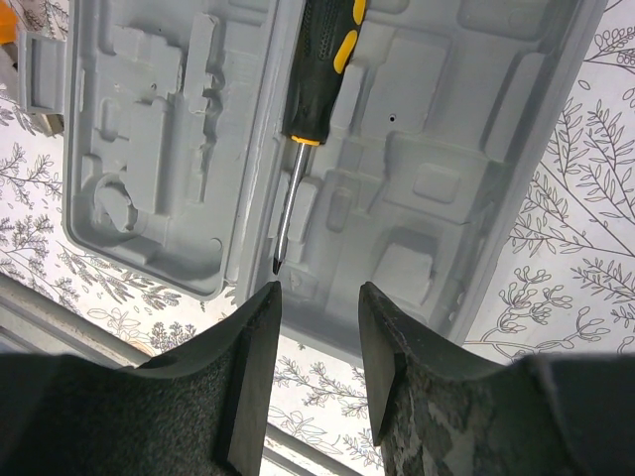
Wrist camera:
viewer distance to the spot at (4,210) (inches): 11.7
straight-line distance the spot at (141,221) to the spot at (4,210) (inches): 5.4
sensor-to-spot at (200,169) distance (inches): 8.8
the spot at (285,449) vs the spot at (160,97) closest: spot at (160,97)
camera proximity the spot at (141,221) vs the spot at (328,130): spot at (328,130)
